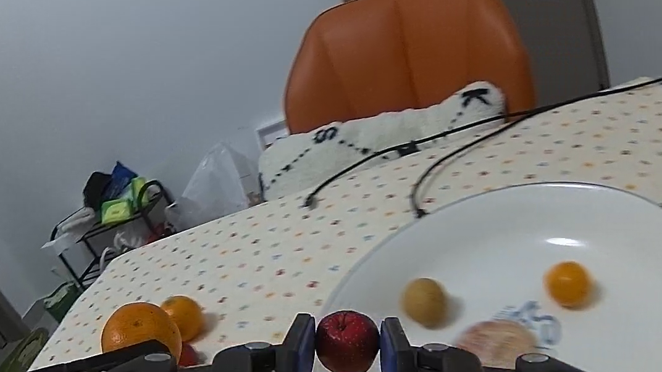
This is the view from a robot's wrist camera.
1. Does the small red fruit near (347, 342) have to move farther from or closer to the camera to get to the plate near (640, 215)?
farther
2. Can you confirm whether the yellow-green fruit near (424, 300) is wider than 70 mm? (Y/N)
N
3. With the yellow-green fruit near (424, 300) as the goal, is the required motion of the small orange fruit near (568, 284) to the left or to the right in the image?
left
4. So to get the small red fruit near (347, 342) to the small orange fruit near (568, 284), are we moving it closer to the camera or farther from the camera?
farther
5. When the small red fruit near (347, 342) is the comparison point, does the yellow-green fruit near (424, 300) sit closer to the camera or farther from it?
farther
